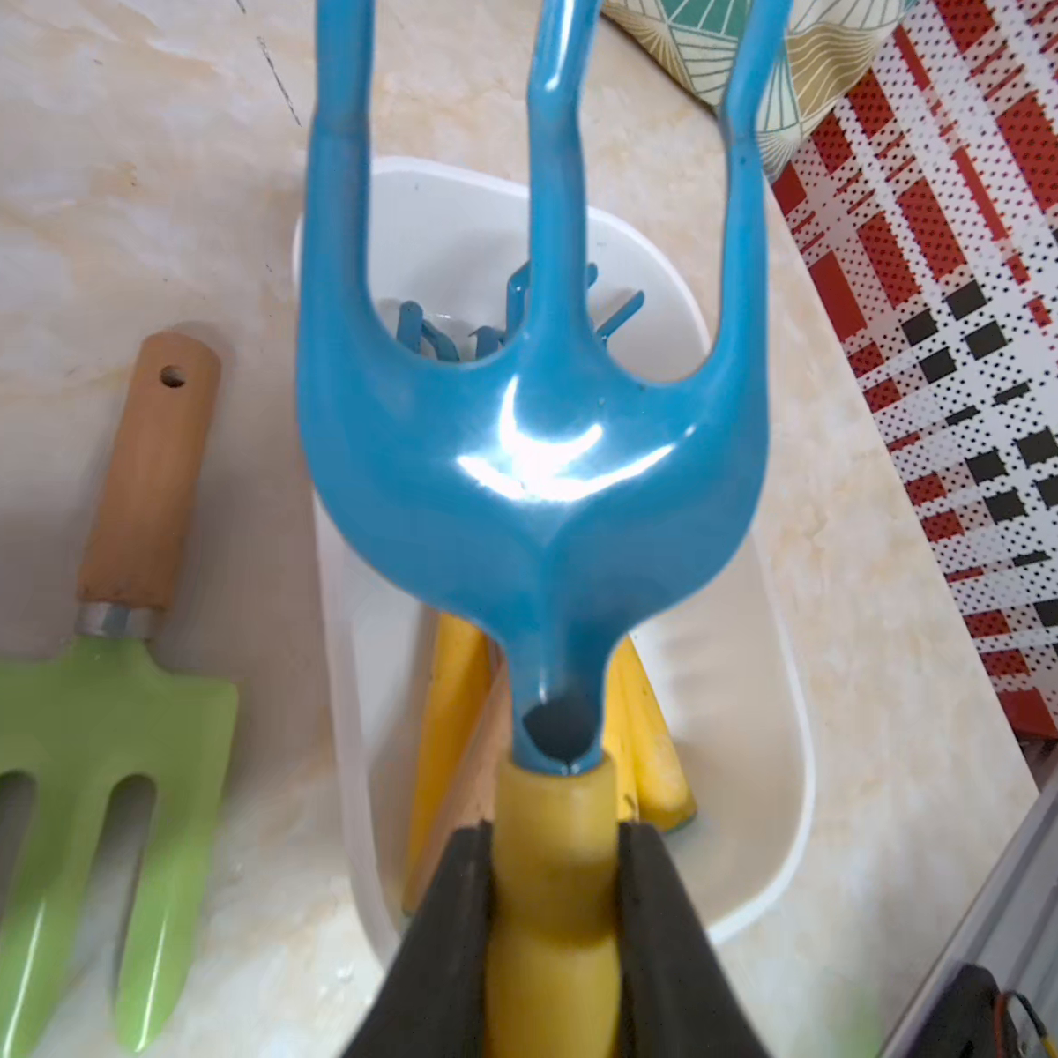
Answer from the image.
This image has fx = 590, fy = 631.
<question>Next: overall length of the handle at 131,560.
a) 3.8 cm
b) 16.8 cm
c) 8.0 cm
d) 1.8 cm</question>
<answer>c) 8.0 cm</answer>
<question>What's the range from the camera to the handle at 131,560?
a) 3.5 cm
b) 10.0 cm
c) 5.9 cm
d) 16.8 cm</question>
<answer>d) 16.8 cm</answer>
